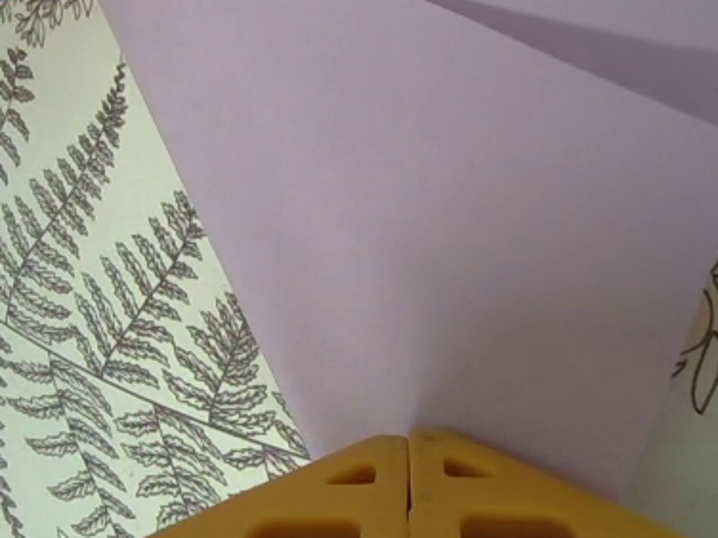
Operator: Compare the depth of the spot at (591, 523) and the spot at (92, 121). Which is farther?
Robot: The spot at (92, 121).
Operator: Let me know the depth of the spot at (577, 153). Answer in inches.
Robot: 2.9 inches.
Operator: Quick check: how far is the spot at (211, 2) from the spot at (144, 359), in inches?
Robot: 2.2 inches.
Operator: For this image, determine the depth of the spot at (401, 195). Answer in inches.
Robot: 3.4 inches.
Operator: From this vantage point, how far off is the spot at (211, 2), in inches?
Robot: 3.7 inches.
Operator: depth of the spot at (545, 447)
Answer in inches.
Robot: 3.4 inches.
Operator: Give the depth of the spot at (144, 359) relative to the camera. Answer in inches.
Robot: 4.7 inches.
